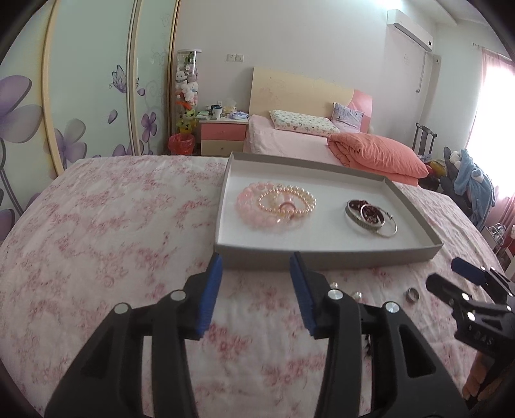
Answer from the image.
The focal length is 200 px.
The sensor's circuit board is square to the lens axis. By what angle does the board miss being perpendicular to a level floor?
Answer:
roughly 37 deg
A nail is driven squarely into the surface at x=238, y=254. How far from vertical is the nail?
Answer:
roughly 89 deg
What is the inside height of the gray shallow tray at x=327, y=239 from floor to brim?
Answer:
roughly 3 centimeters
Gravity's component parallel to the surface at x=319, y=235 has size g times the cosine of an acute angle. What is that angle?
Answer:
roughly 89 deg
